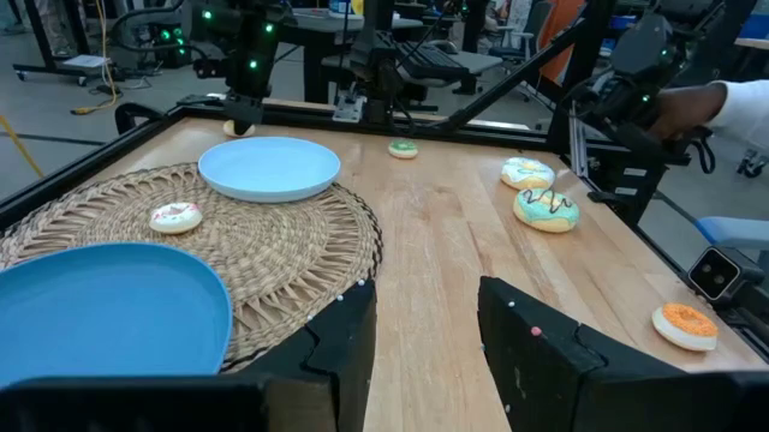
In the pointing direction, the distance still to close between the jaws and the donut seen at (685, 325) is 19.1 cm.
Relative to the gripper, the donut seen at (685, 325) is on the right.
